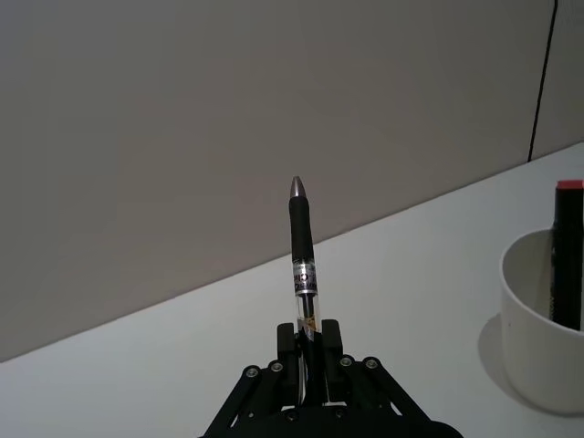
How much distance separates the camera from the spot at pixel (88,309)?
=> 40.0 centimeters
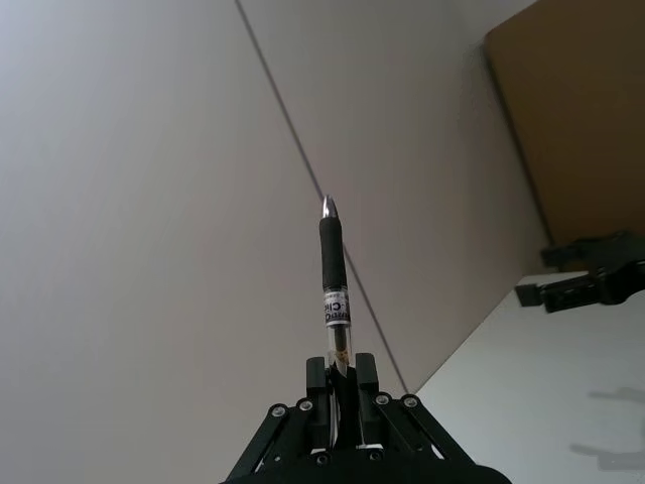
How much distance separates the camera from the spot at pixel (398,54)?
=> 70.2 centimeters
